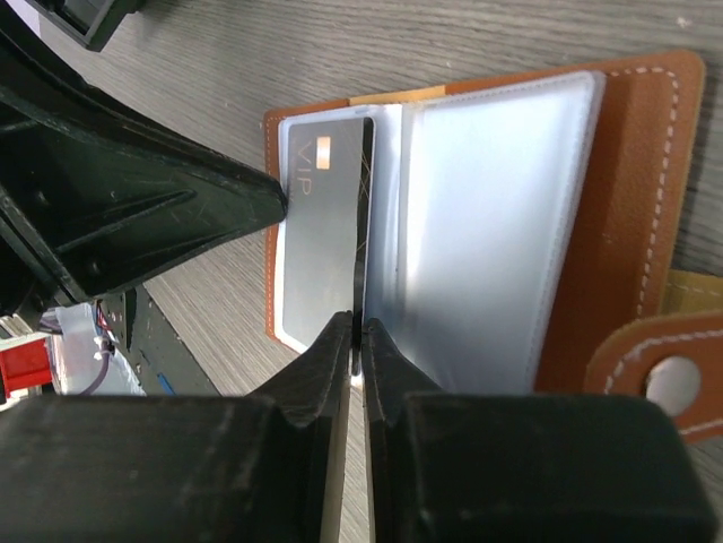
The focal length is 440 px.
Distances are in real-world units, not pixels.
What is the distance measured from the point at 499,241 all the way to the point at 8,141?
14.3 centimetres

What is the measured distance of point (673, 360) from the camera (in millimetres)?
63

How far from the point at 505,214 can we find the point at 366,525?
155 millimetres

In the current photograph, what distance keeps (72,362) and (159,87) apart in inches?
23.33

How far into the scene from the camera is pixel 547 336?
0.102 meters

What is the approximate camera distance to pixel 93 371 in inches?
23.21

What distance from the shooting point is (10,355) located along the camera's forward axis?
89.0 cm

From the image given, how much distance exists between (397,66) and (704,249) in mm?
98

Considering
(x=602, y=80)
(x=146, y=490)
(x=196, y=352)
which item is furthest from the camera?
(x=196, y=352)

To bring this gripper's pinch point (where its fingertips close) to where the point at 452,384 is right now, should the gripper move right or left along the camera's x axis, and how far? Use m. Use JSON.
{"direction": "right", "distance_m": 0.026}

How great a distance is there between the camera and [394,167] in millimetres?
132

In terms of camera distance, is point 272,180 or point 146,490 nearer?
point 146,490

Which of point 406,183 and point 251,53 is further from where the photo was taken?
point 251,53

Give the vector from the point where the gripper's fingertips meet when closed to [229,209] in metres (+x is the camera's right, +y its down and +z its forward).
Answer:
(-0.048, -0.041, 0.018)

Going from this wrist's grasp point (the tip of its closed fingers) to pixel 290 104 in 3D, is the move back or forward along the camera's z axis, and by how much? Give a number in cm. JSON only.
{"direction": "forward", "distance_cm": 3.3}

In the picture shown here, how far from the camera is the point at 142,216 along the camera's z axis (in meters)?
0.155

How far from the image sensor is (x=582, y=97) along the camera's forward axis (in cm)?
8.4

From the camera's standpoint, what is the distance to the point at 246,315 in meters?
0.239

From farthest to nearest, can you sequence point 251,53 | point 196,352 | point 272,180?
point 196,352 > point 251,53 > point 272,180

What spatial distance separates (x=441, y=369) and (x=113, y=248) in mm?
126

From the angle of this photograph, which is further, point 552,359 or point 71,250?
point 71,250

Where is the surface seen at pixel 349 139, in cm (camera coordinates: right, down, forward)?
(-0.4, -4.2, 14.2)

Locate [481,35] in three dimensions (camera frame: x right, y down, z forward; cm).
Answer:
(3.2, -6.3, 11.7)

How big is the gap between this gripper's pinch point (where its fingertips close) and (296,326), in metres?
0.041

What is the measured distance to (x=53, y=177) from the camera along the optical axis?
0.141m

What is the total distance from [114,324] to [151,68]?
249 millimetres

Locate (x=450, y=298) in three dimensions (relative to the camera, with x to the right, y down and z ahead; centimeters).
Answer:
(2.3, 0.7, 11.6)
